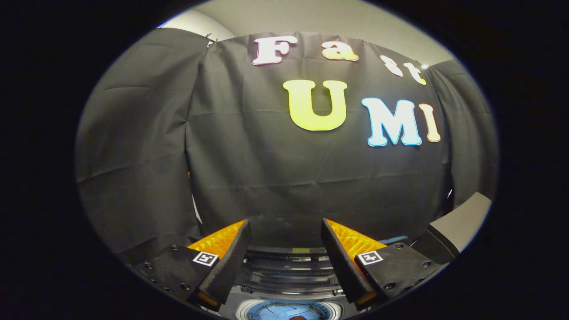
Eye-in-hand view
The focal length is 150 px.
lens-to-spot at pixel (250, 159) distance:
63.9 centimetres
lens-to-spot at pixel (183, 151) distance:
52.3 centimetres
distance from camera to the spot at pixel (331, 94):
62.7 centimetres
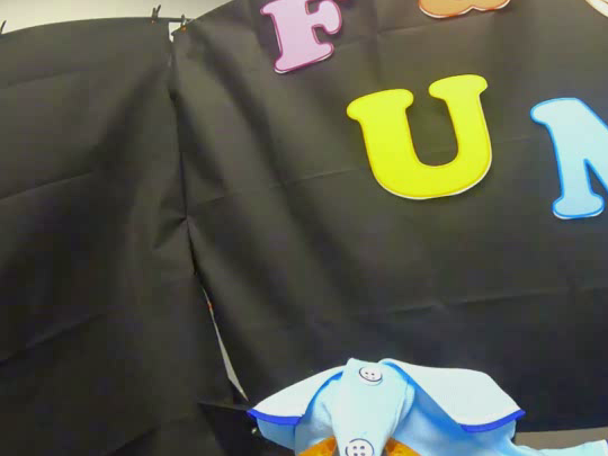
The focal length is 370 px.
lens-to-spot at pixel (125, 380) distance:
74.2 centimetres
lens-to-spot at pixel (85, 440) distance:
61.2 centimetres
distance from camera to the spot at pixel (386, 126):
81.6 centimetres
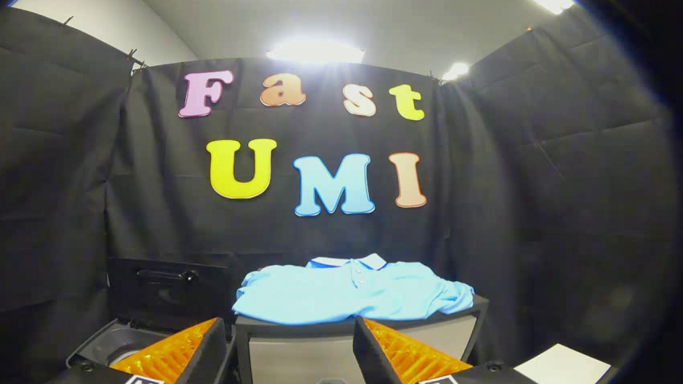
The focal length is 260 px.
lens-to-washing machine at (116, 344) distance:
38.0 centimetres
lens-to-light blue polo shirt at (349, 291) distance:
35.5 centimetres
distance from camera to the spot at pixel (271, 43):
226.2 centimetres
